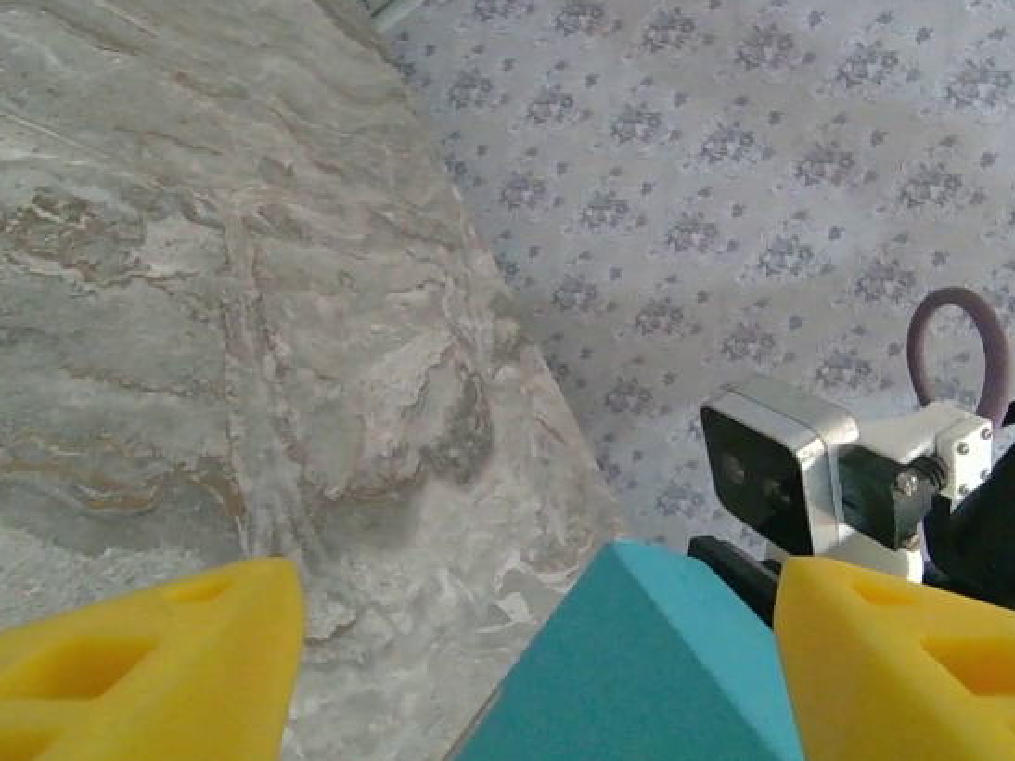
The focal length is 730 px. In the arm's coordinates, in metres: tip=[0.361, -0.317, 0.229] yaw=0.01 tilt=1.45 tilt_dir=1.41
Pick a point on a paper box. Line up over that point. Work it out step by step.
Paper box: at (668, 685)
Spot straight below the gripper: below the picture
Offset right in the picture ≈ 0.073 m
Offset up in the picture ≈ 0.023 m
Picture right, in the arm's axes = (cos(yaw), sin(yaw)) = (cos(0.01), sin(0.01)) = (1.000, 0.010)
Picture up, in the arm's axes = (-sin(yaw), cos(yaw)) = (-0.010, 1.000)
Move = offset right · picture right + offset up · picture up = 0.073 · (1.000, 0.010) + 0.023 · (-0.010, 1.000) = (0.073, 0.024) m
Target = tip + move = (0.361, -0.317) + (0.073, 0.024) = (0.434, -0.293) m
Distance to move = √(0.073² + 0.024²) = 0.077 m
Lined up before the move (within 0.02 m)? 0.077 ≥ 0.02, so no
